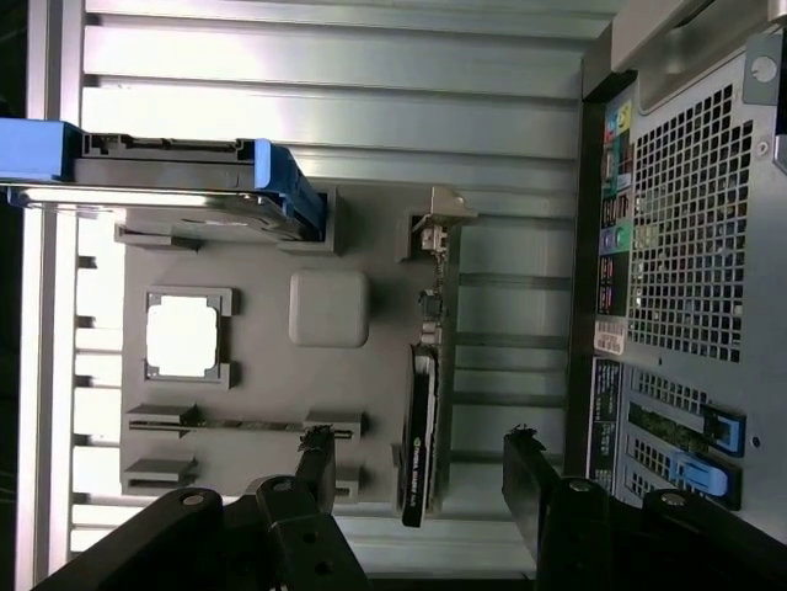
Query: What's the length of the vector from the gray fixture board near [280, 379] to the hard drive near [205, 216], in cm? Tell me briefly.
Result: Somewhere around 15.4 cm.
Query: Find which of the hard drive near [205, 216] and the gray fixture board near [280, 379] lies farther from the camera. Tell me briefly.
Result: The more distant is the gray fixture board.
